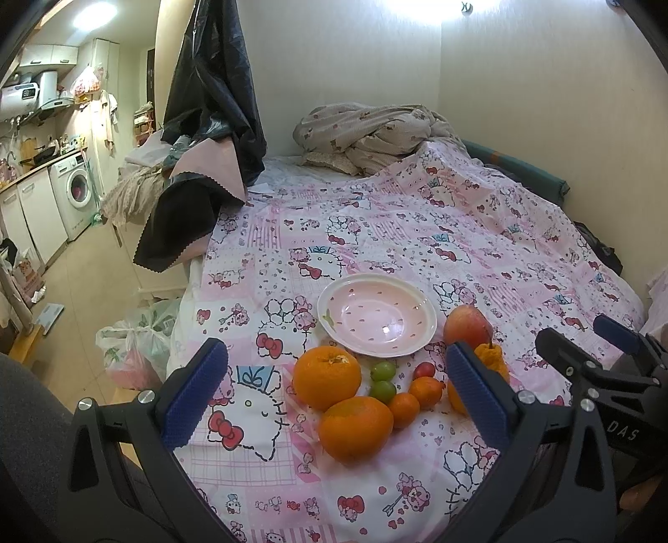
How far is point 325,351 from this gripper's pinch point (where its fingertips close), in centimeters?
18.2

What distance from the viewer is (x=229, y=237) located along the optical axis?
57.8 cm

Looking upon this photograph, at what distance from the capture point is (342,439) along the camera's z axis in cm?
20.6

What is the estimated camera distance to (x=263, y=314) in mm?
420

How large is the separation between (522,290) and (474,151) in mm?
1132

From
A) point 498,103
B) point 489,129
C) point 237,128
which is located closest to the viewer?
point 237,128

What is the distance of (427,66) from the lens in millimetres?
1399

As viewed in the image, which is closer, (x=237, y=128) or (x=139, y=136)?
(x=237, y=128)

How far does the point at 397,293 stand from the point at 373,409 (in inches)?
10.85

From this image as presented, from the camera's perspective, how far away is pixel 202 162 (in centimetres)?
52.9

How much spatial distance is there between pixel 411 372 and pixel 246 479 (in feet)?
0.863

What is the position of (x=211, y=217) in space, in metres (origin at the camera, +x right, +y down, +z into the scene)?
(-0.299, -0.121, 0.563)

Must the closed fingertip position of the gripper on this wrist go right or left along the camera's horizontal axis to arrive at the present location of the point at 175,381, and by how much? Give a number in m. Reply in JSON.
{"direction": "left", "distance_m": 0.058}

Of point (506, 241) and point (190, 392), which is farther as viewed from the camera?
point (506, 241)

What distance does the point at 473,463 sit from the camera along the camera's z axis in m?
0.203

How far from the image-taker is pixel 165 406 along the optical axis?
61 mm

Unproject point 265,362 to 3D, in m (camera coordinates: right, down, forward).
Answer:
(-0.097, 0.132, 0.331)

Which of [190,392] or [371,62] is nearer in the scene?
[190,392]

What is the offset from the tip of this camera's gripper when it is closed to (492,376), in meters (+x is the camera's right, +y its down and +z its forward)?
(0.059, 0.006, -0.052)

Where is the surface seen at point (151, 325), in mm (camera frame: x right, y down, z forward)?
(-568, 177, 629)

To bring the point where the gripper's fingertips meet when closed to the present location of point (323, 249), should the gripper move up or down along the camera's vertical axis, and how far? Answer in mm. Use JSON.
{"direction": "up", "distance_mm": 76}

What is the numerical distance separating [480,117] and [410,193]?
0.959 metres

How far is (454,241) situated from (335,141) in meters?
0.808

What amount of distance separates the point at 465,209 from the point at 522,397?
898 millimetres

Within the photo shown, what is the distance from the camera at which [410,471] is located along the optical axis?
209 millimetres

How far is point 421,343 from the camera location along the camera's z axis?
365 millimetres

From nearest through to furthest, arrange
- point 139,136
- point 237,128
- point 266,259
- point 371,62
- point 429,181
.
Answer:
point 266,259, point 237,128, point 429,181, point 371,62, point 139,136
